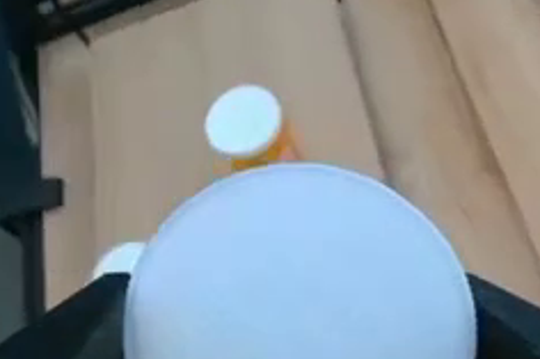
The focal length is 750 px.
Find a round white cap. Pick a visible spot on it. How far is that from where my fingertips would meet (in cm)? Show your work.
Where the fingertips would meet: pixel (299, 300), depth: about 10.9 cm
Round white cap: pixel (300, 309), depth: about 9.3 cm
Forward = object depth - fingertip depth = 9.3 - 10.9 = -1.6 cm
Right of the fingertips: about -0.1 cm
Down from the fingertips: about -0.2 cm
Total distance = sqrt(forward^2 + right^2 + down^2) = sqrt((-1.6)^2 + (-0.1)^2 + (-0.2)^2) = 1.6 cm
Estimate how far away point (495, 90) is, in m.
0.501
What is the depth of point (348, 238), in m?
0.099
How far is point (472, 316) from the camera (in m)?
0.093
